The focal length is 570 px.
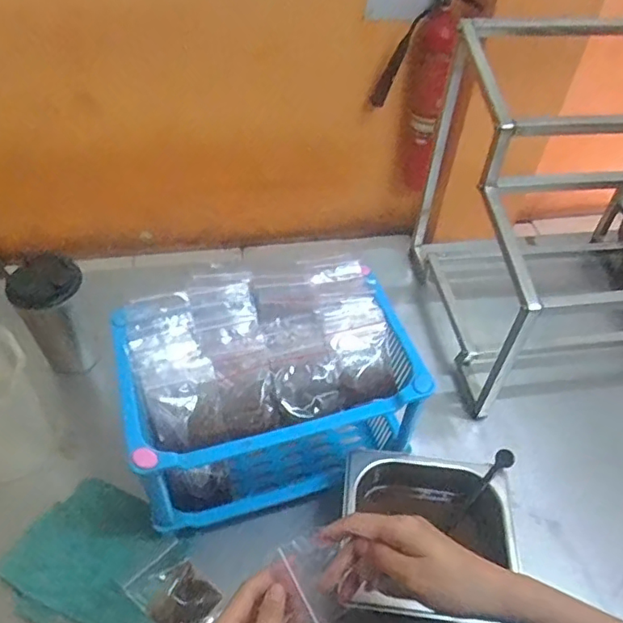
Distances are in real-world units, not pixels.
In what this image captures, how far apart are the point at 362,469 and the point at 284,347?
16.3 cm

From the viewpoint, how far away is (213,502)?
0.648 metres

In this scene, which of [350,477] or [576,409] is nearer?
[350,477]

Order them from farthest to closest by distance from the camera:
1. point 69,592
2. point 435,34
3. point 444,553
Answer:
point 435,34 > point 69,592 > point 444,553

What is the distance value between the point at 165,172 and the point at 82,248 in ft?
1.459

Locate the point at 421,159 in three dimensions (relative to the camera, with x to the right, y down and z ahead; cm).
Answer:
(31.7, -43.9, 163.1)

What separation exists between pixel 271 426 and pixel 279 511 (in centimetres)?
11.7

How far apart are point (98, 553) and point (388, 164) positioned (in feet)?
4.609

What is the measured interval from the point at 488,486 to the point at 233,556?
0.976 ft

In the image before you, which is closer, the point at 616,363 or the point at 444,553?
the point at 444,553

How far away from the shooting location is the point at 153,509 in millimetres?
637

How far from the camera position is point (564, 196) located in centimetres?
106.6

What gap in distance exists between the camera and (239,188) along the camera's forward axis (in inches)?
88.53

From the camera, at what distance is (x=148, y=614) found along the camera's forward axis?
0.602 meters

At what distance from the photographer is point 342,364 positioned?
627mm

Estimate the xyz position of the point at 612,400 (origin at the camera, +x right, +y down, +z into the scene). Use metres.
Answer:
(0.457, 0.135, 0.866)

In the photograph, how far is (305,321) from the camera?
0.643 m

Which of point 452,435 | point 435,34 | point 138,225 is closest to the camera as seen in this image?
point 452,435

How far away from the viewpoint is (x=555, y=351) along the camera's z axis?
0.862m

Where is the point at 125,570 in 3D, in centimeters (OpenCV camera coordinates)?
(-20.0, 27.7, 61.9)

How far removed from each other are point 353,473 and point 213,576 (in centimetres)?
19.2

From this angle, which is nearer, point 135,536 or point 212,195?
point 135,536

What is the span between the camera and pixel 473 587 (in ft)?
1.316
